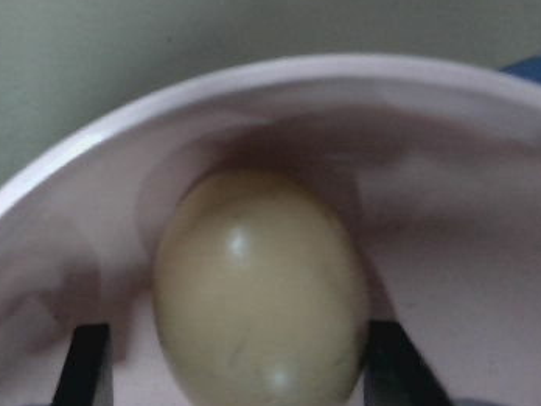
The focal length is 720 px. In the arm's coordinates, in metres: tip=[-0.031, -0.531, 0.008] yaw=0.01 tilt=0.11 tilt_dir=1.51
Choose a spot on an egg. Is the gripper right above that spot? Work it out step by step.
Egg: pixel (261, 305)
Going straight down, the gripper lands at: (235, 365)
Offset right in the image ≈ 0.004 m
Offset up in the image ≈ 0.019 m
Image right, in the arm's axes = (cos(yaw), sin(yaw)) = (cos(0.01), sin(0.01)) = (1.000, 0.010)
Image up, in the arm's axes = (-sin(yaw), cos(yaw)) = (-0.010, 1.000)
Move = offset right × image right + offset up × image up = 0.004 × (1.000, 0.010) + 0.019 × (-0.010, 1.000) = (0.004, 0.019) m
New position = tip + move = (-0.031, -0.531) + (0.004, 0.019) = (-0.027, -0.512) m
Distance to move = √(0.004² + 0.019²) = 0.019 m
Lined up (within 0.02 m)? 0.019 < 0.02, so yes
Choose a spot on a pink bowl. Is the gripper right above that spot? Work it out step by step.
Pink bowl: pixel (518, 199)
Going straight down, the gripper lands at: (235, 365)
Offset right in the image ≈ 0.064 m
Offset up in the image ≈ 0.035 m
Image right, in the arm's axes = (cos(yaw), sin(yaw)) = (cos(0.01), sin(0.01)) = (1.000, 0.010)
Image up, in the arm's axes = (-sin(yaw), cos(yaw)) = (-0.010, 1.000)
Move = offset right × image right + offset up × image up = 0.064 × (1.000, 0.010) + 0.035 × (-0.010, 1.000) = (0.064, 0.036) m
New position = tip + move = (-0.031, -0.531) + (0.064, 0.036) = (0.033, -0.495) m
Distance to move = √(0.064² + 0.036²) = 0.073 m
Lined up (within 0.02 m)? 0.073 ≥ 0.02, so no
